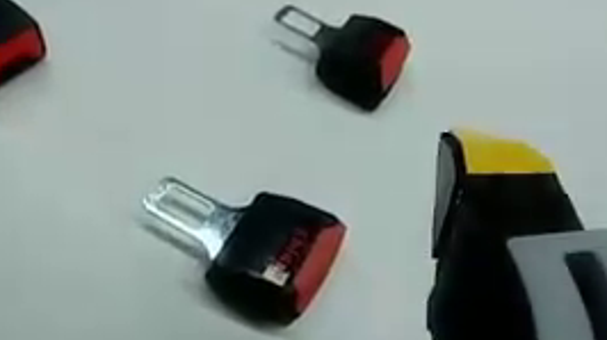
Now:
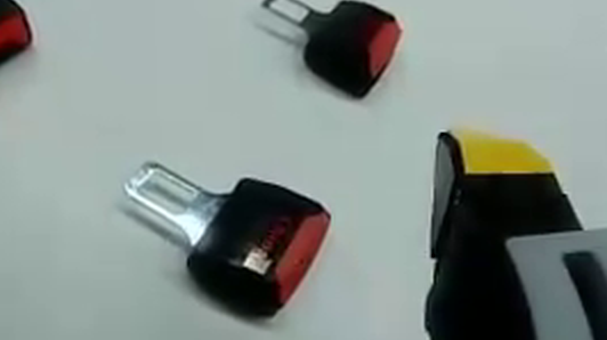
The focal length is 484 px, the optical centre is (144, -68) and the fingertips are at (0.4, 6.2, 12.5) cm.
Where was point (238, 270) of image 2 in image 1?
[257, 282]
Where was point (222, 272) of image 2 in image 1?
[241, 283]
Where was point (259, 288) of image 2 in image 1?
[277, 299]
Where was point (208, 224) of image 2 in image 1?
[226, 237]
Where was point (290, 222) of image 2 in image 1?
[307, 235]
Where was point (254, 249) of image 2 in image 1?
[273, 262]
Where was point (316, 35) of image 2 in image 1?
[327, 49]
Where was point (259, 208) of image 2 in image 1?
[277, 222]
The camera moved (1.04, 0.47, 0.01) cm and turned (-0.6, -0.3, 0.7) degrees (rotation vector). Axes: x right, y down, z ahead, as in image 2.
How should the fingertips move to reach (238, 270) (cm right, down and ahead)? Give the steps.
In image 1: (257, 282)
Lens distortion: too large to triangulate
Estimated depth ≈ 15.4 cm
Right of the camera ≈ 3.7 cm
Down from the camera ≈ 13.3 cm
Offset = (right, down, depth) − fingertips = (3.7, 13.3, 15.4) − (0.4, 6.2, 12.5) = (3.3, 7.1, 2.9) cm
Would the fingertips close on that exact spot? no
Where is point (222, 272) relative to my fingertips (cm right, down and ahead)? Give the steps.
In image 1: (241, 283)
Lens distortion: too large to triangulate
Estimated depth ≈ 15.7 cm
Right of the camera ≈ 3.1 cm
Down from the camera ≈ 13.6 cm
Offset = (right, down, depth) − fingertips = (3.1, 13.6, 15.7) − (0.4, 6.2, 12.5) = (2.7, 7.4, 3.2) cm
Would the fingertips close on that exact spot? no
